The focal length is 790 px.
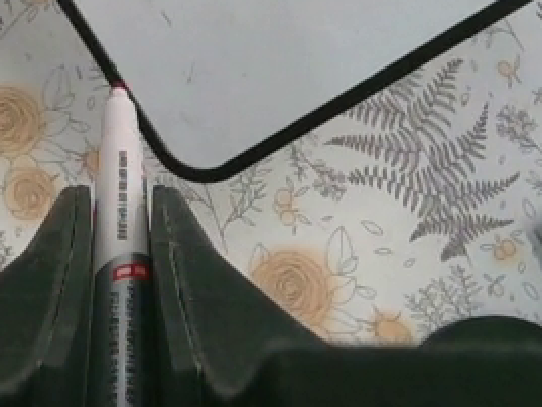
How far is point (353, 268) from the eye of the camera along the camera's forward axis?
0.432m

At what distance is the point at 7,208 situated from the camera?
1.280 feet

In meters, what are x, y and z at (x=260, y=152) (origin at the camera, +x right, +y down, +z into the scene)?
(-0.004, -0.018, 0.279)

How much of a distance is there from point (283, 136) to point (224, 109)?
0.072ft

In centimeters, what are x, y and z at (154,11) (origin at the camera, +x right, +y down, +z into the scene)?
(-4.0, -6.6, 26.6)

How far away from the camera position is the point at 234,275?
4.00 inches

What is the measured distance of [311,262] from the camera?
0.427 metres

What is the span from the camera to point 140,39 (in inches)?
10.63

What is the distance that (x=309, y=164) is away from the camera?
439 mm

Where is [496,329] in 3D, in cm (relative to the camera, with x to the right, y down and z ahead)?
(11.1, 6.2, 43.4)

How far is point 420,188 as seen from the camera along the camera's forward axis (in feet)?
1.487

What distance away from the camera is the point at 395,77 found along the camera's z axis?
0.262m

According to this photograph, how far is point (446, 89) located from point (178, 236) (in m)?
0.383

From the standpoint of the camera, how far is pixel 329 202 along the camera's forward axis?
437 millimetres

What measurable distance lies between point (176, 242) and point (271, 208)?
0.317 m

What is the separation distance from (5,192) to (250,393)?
0.376 meters
